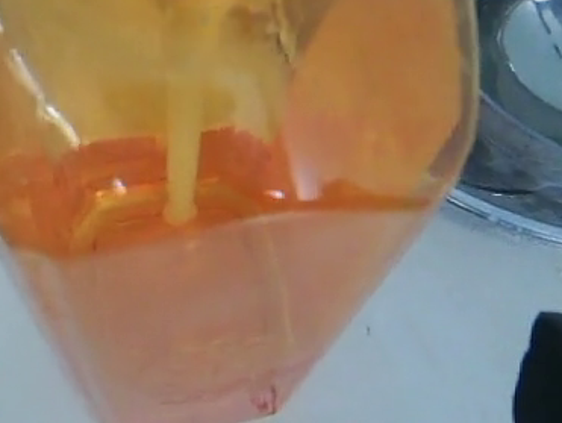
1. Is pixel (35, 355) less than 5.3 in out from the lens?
no
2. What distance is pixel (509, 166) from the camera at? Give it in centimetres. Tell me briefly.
In camera coordinates, pixel (509, 166) has a depth of 25.2 cm.
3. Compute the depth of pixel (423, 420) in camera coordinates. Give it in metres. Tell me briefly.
In camera coordinates, pixel (423, 420) has a depth of 0.279 m.
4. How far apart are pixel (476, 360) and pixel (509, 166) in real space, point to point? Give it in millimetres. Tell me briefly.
Measured point to point, pixel (476, 360) and pixel (509, 166) are 81 mm apart.
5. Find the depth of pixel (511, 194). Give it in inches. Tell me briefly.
Relative to the camera, pixel (511, 194) sits at a depth of 9.8 in.
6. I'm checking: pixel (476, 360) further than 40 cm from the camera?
no
